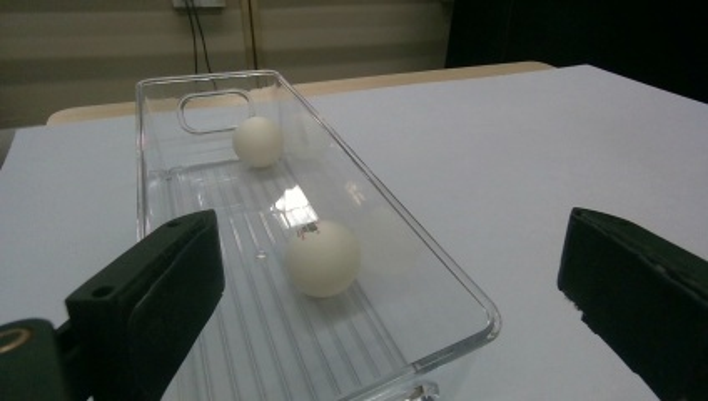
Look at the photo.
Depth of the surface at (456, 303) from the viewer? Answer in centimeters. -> 13.4 cm
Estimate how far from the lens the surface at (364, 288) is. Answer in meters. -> 0.212 m
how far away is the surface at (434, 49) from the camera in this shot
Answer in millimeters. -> 1773 mm
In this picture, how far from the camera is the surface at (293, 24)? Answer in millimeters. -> 1436 mm
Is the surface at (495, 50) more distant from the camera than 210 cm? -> no
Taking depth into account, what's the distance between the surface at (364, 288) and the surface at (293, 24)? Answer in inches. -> 57.4 in
